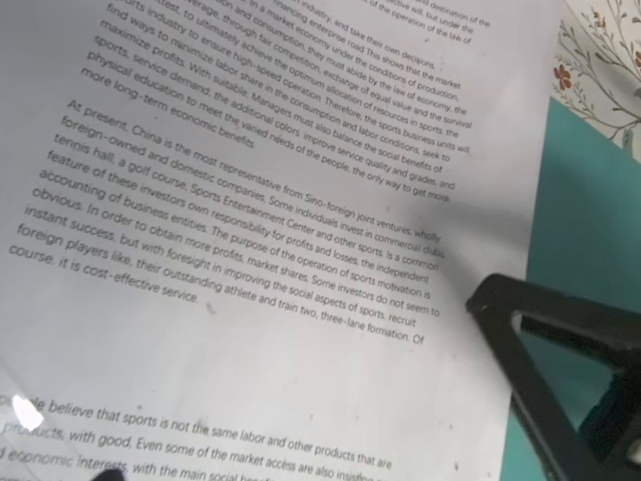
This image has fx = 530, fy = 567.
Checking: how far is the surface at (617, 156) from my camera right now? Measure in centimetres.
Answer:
Looks like 30.3cm.
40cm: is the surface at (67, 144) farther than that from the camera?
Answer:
no
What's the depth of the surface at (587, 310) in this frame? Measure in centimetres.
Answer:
It's roughly 16.1cm from the lens.
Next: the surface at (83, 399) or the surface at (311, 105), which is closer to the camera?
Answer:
the surface at (83, 399)
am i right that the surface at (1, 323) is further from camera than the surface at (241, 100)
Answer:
no
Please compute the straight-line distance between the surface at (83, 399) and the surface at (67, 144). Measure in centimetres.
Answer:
Approximately 7.3cm.
